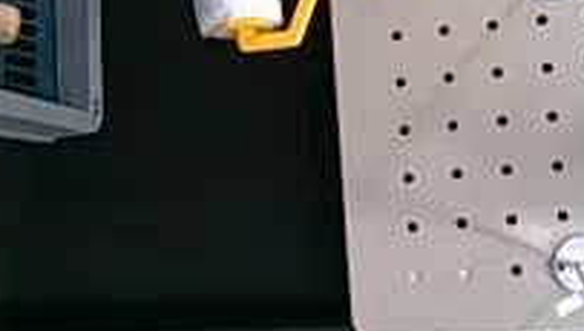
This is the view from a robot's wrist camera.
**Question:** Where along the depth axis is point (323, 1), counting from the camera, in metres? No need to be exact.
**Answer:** 0.40 metres

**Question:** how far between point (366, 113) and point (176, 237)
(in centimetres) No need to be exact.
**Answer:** 15 centimetres

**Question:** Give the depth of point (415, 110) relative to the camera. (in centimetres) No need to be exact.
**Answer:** 37 centimetres

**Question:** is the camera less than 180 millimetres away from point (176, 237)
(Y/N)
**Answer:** N

